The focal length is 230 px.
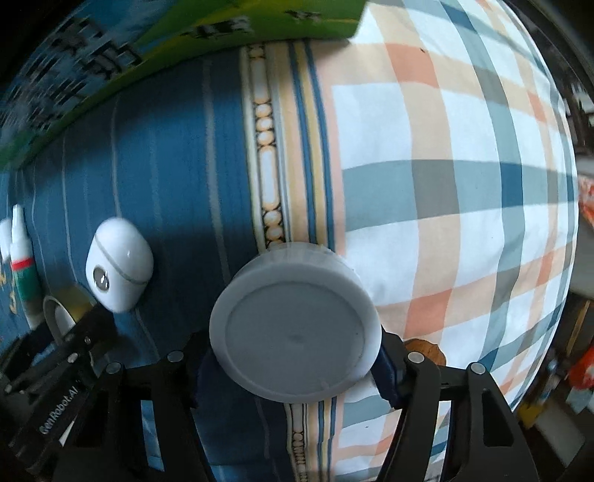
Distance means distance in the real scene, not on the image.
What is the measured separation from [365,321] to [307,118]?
0.09 meters

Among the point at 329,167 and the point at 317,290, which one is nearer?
the point at 317,290

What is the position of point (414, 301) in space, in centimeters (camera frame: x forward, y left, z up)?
(10.9, -6.4, -2.7)

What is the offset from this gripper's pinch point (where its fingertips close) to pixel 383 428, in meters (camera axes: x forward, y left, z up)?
(0.004, -0.071, -0.107)

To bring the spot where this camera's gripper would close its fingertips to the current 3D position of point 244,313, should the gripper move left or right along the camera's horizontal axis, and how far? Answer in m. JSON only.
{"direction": "left", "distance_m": 0.019}

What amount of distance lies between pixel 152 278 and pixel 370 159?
128 millimetres

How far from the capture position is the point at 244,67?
85 millimetres

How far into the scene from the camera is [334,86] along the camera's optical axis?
0.09m

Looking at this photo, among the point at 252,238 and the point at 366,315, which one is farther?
the point at 252,238

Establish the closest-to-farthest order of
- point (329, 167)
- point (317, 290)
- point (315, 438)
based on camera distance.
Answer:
point (317, 290) → point (329, 167) → point (315, 438)

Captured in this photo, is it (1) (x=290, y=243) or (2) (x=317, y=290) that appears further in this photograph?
(1) (x=290, y=243)

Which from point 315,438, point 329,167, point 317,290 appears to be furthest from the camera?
point 315,438

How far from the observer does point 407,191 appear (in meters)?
0.10

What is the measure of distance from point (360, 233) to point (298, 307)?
0.154 ft

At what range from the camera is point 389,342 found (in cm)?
8.4

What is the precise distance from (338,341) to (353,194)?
63 mm

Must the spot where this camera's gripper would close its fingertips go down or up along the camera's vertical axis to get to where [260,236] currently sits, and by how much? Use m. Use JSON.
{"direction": "up", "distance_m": 0.043}

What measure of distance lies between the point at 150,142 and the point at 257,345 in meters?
0.11

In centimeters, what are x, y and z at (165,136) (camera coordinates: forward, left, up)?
(9.3, 6.7, 5.9)

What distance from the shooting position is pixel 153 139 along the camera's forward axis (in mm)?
93

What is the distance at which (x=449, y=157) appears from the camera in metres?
0.09

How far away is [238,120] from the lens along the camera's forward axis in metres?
0.09

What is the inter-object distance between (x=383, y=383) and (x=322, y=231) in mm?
70

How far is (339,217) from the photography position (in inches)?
3.96

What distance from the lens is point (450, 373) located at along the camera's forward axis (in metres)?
0.06

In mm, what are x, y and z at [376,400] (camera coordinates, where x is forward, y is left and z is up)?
(125, -55, -101)

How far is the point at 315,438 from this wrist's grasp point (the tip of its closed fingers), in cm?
10.9
